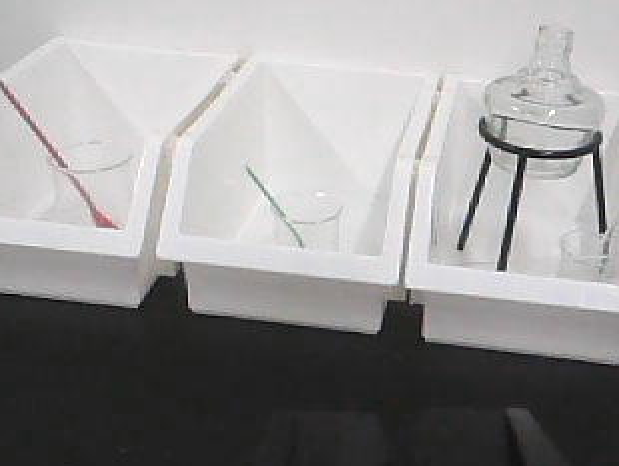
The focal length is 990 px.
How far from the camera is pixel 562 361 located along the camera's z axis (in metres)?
0.61

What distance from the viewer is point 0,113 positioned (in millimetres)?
706

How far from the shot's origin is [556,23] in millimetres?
723

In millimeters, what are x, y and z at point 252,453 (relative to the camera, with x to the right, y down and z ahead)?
(-30, 119, 538)

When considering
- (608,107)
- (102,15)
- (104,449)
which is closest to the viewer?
(104,449)

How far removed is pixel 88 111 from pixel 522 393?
417 millimetres

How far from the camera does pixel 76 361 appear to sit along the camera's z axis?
610 millimetres

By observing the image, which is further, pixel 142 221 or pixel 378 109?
pixel 378 109

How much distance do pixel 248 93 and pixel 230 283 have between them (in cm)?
17.6

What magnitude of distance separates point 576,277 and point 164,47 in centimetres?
37.9

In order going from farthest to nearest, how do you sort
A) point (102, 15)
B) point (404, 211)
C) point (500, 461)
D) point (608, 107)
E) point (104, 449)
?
point (102, 15) > point (608, 107) > point (404, 211) > point (104, 449) > point (500, 461)

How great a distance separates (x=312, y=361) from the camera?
2.001ft

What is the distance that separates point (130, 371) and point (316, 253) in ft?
0.43

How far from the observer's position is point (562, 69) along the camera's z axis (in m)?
0.61

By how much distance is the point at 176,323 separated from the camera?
646 mm

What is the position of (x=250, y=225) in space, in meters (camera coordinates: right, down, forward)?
(-0.043, -0.006, 0.737)

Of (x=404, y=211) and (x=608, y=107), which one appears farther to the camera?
(x=608, y=107)

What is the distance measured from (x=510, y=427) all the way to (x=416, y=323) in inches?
21.28

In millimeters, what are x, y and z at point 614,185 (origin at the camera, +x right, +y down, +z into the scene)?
(207, -33, 654)

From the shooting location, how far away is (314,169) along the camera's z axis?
31.45 inches

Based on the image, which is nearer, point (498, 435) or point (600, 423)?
point (498, 435)

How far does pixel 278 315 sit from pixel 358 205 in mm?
179

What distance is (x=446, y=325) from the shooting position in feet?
2.02
